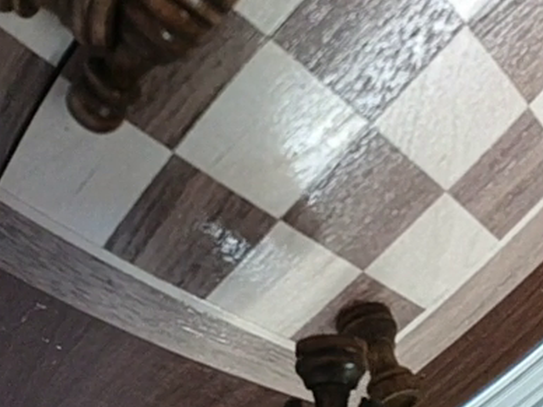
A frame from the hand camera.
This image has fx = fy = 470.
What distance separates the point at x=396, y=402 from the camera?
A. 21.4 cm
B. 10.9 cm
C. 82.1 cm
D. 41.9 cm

B

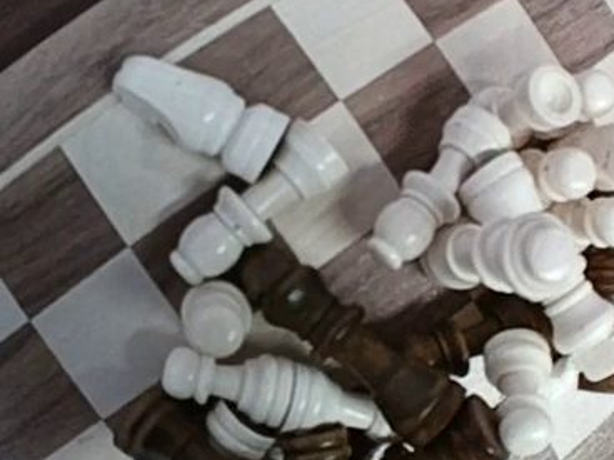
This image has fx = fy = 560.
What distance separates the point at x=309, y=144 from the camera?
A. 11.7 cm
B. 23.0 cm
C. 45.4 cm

A

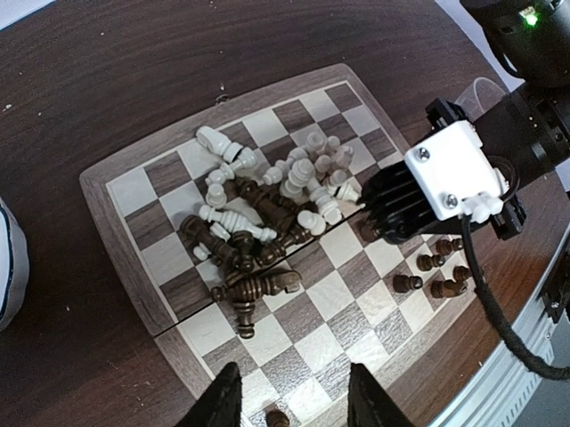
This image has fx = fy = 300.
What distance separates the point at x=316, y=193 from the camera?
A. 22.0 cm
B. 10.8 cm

A

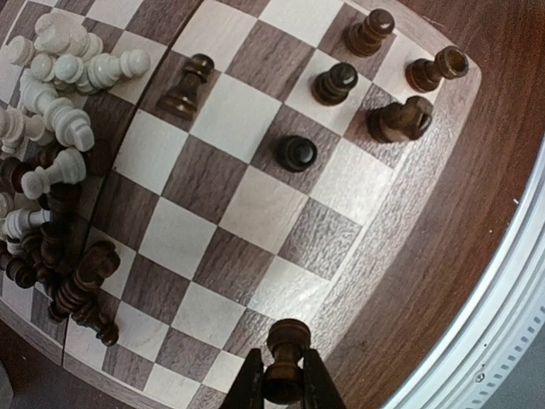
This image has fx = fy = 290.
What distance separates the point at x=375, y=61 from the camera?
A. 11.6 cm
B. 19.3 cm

A

